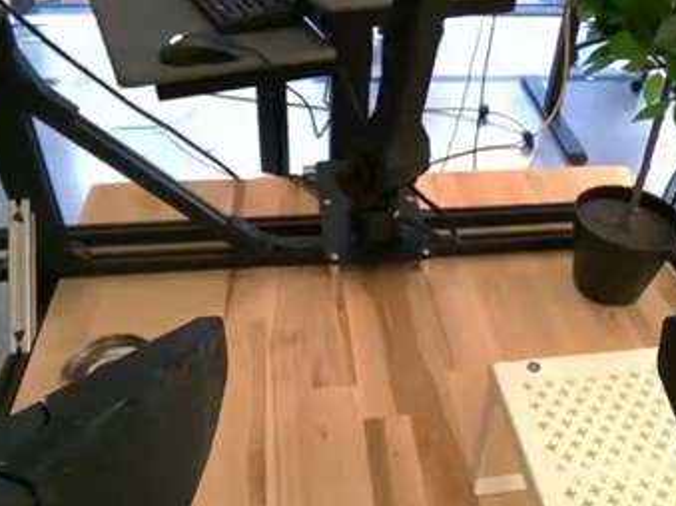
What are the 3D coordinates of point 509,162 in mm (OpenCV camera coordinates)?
(698, -368, 2562)

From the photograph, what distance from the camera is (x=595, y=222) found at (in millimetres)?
702

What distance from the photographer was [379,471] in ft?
1.861

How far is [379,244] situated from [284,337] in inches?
6.60

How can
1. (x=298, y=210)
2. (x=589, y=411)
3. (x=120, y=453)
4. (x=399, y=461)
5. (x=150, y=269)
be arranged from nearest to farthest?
1. (x=120, y=453)
2. (x=589, y=411)
3. (x=399, y=461)
4. (x=150, y=269)
5. (x=298, y=210)

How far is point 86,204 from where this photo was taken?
0.871 metres

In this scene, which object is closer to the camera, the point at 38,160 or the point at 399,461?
the point at 399,461

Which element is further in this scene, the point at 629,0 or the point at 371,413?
the point at 371,413

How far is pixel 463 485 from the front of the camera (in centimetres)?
55.5

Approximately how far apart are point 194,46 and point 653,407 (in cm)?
89.9

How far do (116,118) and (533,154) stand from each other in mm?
1727

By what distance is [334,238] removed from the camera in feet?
2.557

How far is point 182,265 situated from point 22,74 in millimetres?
262

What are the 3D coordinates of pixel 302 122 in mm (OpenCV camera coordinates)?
(-108, -411, 2038)

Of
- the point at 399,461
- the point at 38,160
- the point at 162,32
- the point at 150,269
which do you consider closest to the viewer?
the point at 399,461

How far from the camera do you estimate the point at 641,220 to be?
27.33 inches

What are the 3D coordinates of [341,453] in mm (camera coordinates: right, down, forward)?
(5, 178, 582)

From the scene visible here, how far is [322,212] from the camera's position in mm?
821

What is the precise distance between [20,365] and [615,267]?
2.017 feet

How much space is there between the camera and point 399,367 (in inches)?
25.82

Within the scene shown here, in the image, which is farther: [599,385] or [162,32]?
[162,32]

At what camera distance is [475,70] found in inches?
125.80

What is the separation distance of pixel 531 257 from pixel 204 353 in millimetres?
739
